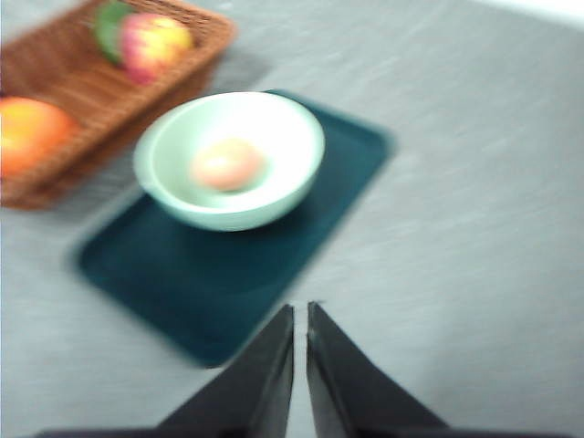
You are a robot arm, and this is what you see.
For point (150, 54) versus point (426, 64), closer to the camera is point (150, 54).
The depth of point (300, 423) is 0.257 m.
Going straight from point (426, 64) to point (276, 365) covers 0.474 m.
